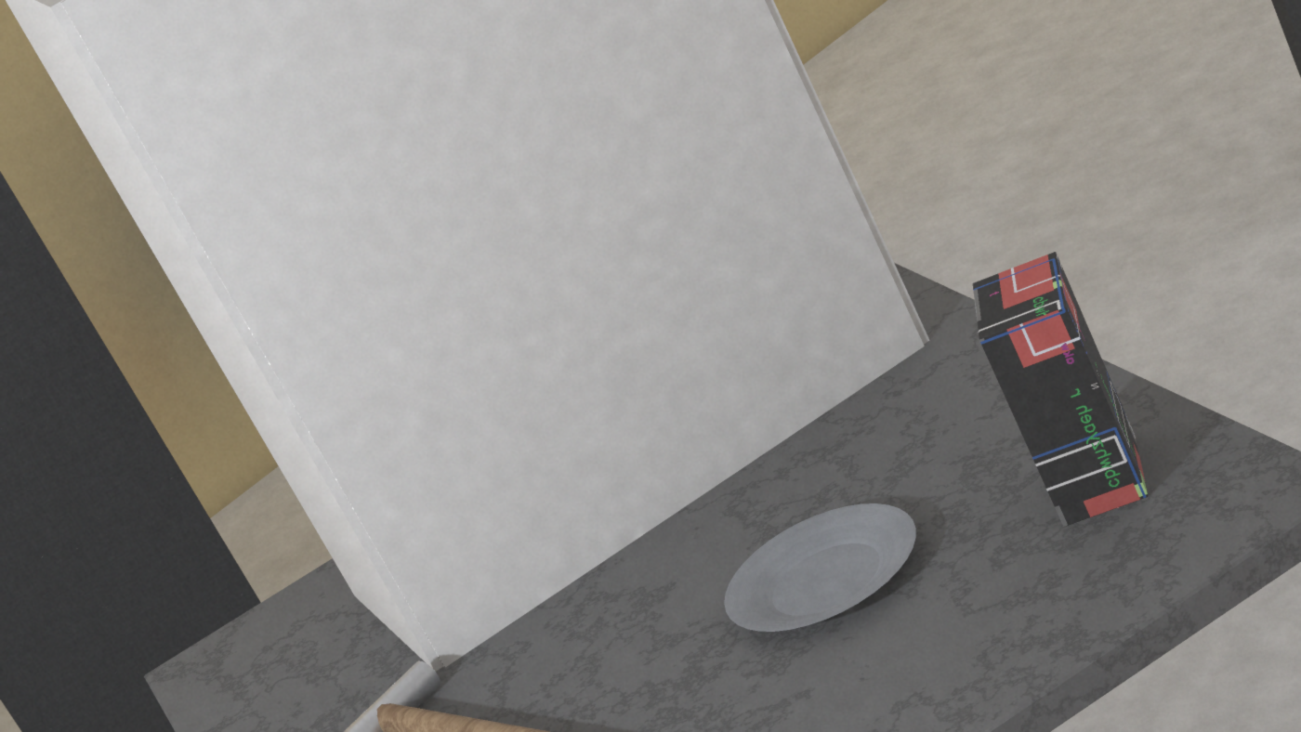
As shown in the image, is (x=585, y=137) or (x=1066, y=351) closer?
(x=1066, y=351)

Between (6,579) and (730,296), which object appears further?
(6,579)

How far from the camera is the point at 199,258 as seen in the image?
204.9cm

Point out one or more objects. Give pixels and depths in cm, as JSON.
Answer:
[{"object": "box", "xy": [1058, 389], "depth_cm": 191.9}]

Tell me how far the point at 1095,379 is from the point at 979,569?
0.168 meters

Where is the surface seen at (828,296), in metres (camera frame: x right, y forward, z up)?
(0.150, 2.275, 0.058)

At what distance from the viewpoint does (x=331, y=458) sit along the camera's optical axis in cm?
212.4

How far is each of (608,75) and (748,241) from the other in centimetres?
19.1

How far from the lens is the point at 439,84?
2.093 meters

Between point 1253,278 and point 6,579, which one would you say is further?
point 1253,278

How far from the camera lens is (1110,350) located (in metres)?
3.802

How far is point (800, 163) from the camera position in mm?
2237

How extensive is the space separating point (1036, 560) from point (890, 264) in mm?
424

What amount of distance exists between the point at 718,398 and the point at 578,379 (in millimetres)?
130

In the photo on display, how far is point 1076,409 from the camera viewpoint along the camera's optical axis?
6.316 ft

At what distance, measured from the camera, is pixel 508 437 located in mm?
2182

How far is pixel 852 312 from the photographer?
2288 mm

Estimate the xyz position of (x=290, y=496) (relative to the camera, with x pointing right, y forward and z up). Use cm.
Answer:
(-61.9, 464.5, -22.4)
